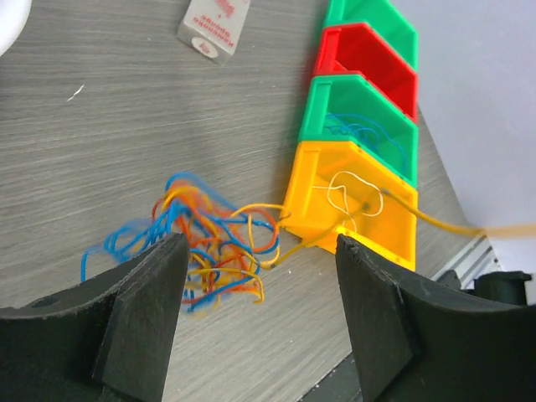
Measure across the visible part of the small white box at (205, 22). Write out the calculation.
True span ≈ 7.3 cm
Opposite edges: (184, 15), (240, 34)
Apparent span = √((240 − 184)² + (34 − 15)²) = 59 px
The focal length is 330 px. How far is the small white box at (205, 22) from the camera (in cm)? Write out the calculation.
Depth = focal length × true span / apparent span = 330 × 7.3 / 59 = 40.8 cm
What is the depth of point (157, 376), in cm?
11.0
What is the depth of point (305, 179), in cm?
39.3
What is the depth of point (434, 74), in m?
0.726
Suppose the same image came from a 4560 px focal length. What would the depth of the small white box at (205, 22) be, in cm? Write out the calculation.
Depth = focal length × true span / apparent span = 4560 × 7.3 / 59 = 564.2 cm
